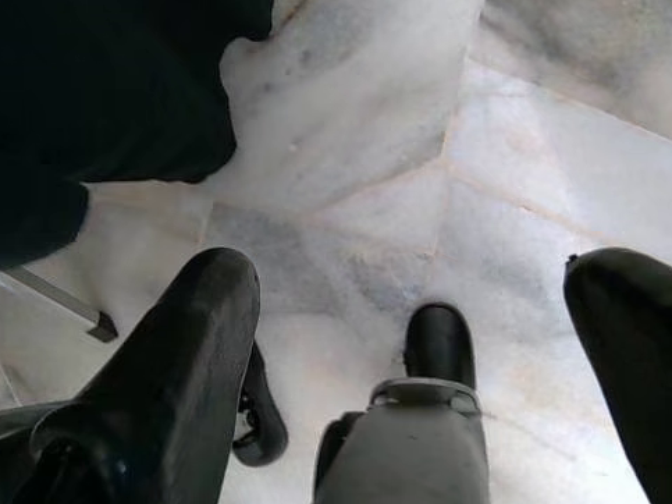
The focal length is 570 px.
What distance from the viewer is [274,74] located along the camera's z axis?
0.653 meters

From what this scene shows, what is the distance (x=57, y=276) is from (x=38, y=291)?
96 mm

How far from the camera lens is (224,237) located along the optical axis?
668 mm

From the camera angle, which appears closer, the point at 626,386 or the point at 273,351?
the point at 626,386

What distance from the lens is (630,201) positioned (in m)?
0.585

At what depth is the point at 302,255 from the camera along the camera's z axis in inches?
25.61

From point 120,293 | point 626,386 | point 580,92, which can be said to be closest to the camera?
point 626,386

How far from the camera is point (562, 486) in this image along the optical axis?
23.68 inches

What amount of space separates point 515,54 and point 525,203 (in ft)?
0.527

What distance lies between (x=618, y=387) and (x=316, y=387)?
582 millimetres

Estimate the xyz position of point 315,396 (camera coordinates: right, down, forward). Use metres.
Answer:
(-0.024, 0.164, 0.651)

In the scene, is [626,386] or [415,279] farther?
[415,279]

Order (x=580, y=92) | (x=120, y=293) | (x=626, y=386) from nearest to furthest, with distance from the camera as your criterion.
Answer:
(x=626, y=386) → (x=580, y=92) → (x=120, y=293)

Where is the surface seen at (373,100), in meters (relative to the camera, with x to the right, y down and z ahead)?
(0.042, -0.169, 0.632)

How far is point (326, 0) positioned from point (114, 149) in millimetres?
361

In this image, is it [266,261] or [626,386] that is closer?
[626,386]

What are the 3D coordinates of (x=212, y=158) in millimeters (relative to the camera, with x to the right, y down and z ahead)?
(-132, -100, 598)

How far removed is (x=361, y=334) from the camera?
0.639 m

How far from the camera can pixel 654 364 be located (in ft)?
0.253

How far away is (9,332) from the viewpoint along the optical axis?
2.371 feet

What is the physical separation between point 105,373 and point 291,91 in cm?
61.6

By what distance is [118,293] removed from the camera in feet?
2.283

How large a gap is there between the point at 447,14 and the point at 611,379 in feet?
1.965
